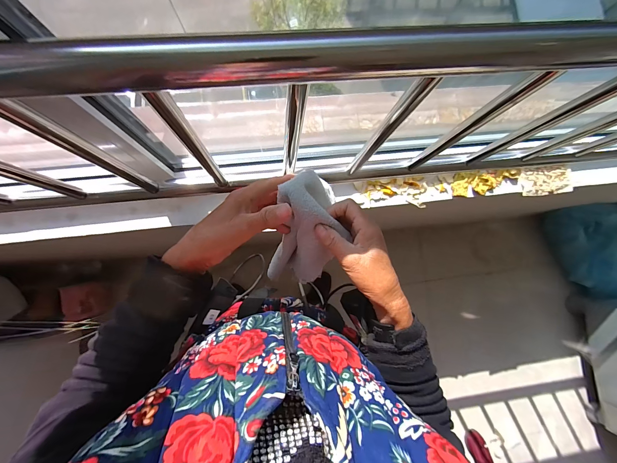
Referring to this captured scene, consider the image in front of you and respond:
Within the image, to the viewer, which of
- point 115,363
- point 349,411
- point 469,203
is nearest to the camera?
point 349,411

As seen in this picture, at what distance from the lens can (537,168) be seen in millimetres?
778

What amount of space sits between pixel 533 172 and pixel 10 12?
1019mm

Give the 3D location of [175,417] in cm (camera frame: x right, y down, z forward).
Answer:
(-9.2, 12.8, 19.7)

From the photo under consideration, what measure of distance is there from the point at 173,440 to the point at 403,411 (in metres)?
0.170

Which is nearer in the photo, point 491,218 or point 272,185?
point 272,185

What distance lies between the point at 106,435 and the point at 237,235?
18.3cm

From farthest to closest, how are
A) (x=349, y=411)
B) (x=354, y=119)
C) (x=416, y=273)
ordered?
1. (x=416, y=273)
2. (x=354, y=119)
3. (x=349, y=411)

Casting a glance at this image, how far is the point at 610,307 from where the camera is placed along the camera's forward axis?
4.320 feet

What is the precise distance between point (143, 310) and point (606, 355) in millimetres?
1822

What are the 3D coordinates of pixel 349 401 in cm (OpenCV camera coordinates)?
(3.2, 13.3, 22.5)

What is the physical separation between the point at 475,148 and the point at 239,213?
559mm

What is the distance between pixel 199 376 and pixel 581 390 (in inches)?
76.13

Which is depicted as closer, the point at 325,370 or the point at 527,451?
the point at 325,370

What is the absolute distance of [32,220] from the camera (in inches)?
25.13

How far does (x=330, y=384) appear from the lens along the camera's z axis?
0.741 feet

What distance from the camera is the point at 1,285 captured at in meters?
0.929

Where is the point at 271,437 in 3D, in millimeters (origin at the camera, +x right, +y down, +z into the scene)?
(-27, 150, 210)

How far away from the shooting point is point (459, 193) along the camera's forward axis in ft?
2.490

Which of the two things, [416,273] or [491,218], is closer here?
[491,218]

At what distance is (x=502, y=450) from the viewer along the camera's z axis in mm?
1306

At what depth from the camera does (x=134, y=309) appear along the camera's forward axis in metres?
0.298

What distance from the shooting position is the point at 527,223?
1367mm
